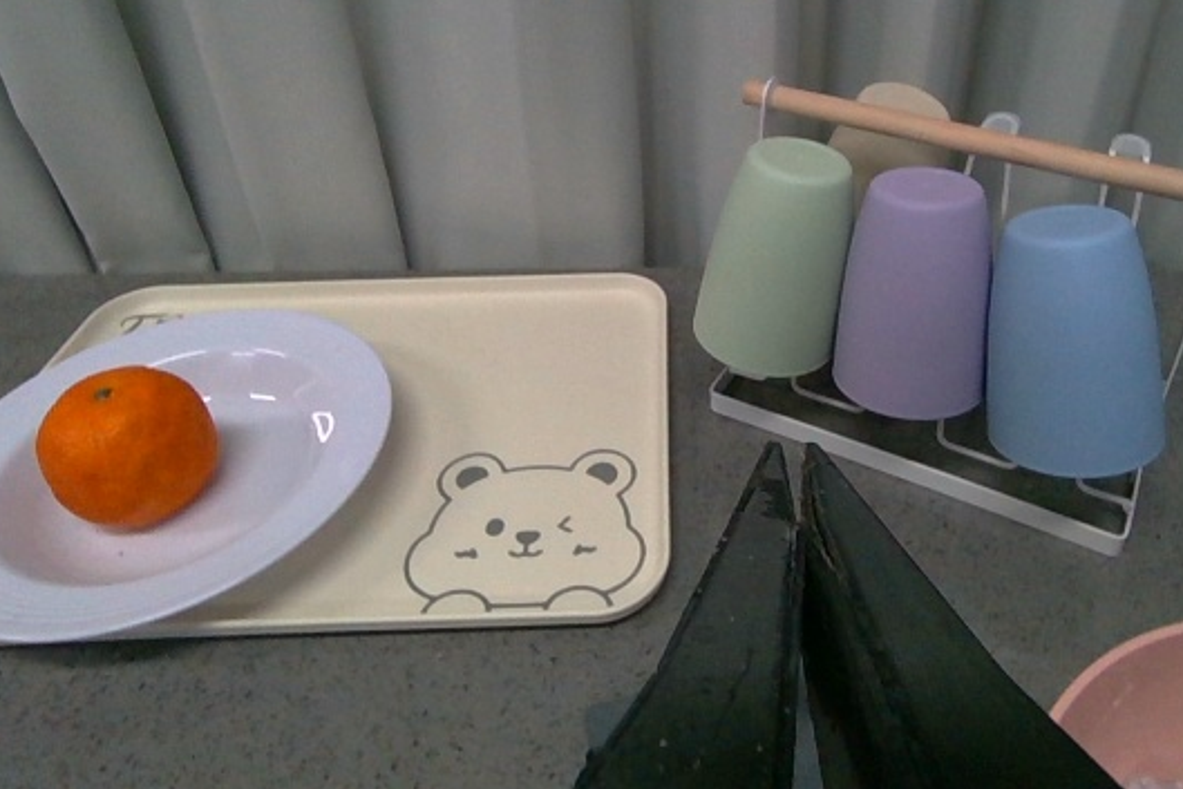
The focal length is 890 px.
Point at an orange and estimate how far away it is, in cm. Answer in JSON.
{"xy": [126, 445], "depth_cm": 41.6}
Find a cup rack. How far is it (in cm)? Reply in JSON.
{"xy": [947, 457], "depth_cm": 48.2}
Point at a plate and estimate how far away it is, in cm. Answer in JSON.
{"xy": [296, 390], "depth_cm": 52.2}
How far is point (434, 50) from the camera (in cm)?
56.3
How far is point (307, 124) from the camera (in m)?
0.574
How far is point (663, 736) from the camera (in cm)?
6.1
